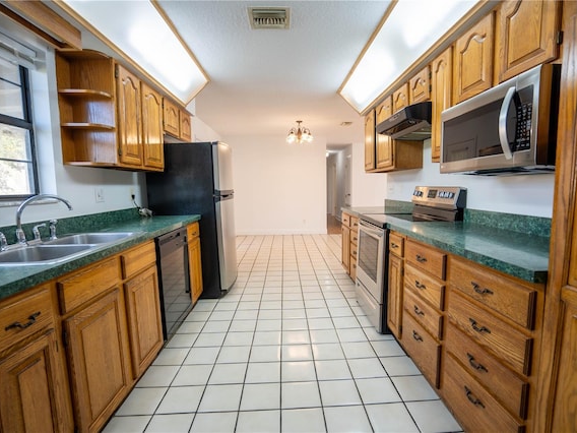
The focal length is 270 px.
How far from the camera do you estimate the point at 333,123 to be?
16.9ft

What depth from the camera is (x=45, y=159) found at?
1851 millimetres

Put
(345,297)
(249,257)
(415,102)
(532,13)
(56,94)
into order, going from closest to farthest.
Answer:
(532,13) → (56,94) → (415,102) → (345,297) → (249,257)

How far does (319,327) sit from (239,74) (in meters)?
2.65

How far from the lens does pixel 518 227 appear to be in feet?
4.96

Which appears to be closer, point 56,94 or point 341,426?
point 341,426

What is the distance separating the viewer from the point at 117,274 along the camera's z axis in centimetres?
149

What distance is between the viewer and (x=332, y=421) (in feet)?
4.52

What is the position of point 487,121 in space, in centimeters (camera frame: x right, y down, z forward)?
(105, -50, 139)

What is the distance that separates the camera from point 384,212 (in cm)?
279

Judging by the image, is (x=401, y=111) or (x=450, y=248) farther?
(x=401, y=111)

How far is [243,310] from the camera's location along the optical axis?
8.73ft

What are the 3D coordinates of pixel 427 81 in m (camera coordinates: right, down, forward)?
(1.07, -1.03, 2.05)

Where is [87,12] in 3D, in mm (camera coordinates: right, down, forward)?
(-1206, -1232, 1724)

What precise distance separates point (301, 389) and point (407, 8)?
254 centimetres

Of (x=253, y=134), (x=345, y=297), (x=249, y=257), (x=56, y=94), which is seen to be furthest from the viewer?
(x=253, y=134)

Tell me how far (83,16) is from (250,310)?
246 cm

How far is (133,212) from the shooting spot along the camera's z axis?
2690 millimetres

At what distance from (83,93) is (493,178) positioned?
2752mm

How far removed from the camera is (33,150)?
5.99ft

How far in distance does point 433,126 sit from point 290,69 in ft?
5.20

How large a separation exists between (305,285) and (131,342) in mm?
2011

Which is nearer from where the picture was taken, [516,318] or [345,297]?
[516,318]
